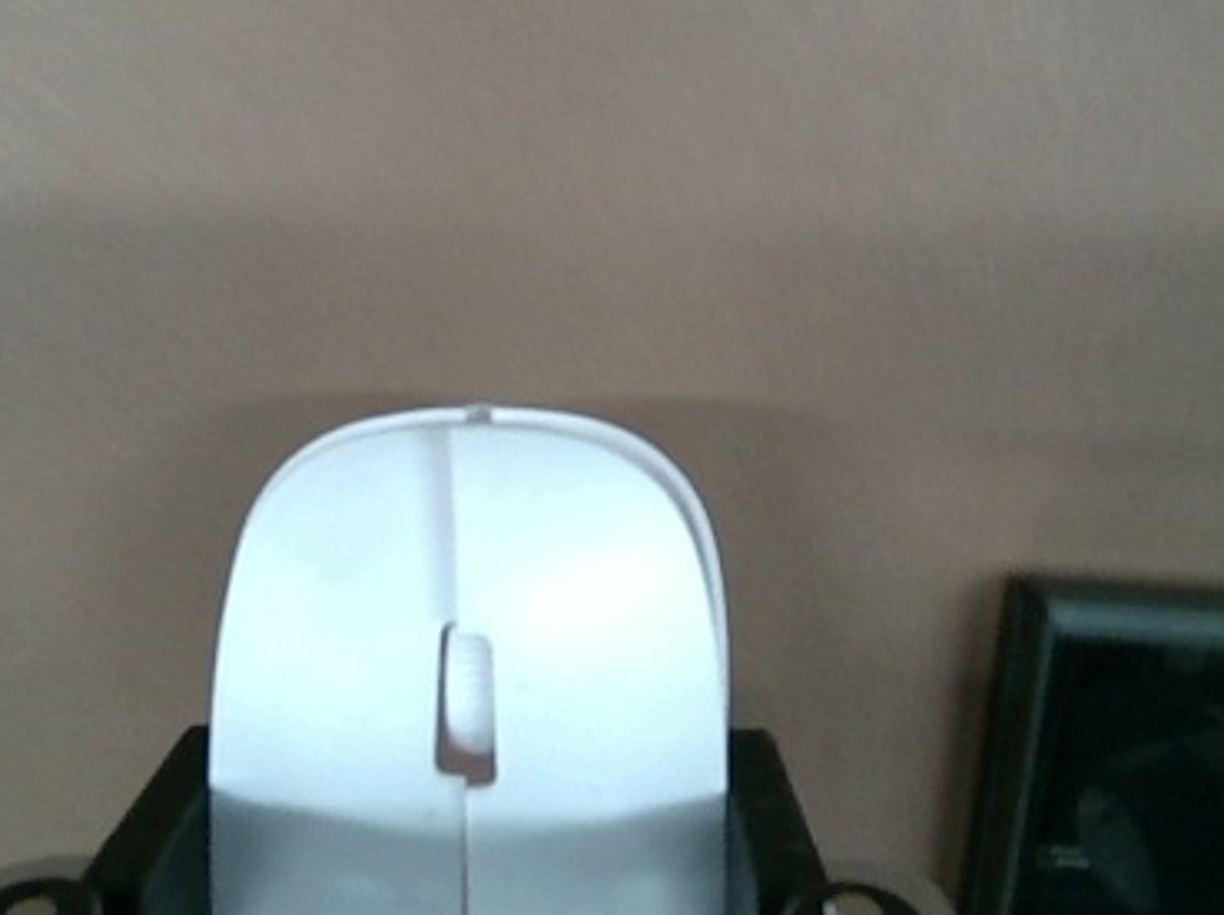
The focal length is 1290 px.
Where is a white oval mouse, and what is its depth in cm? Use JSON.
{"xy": [469, 721], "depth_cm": 14.2}
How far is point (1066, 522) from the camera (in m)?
0.177
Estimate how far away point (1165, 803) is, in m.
0.167
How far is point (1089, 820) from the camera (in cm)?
16.7
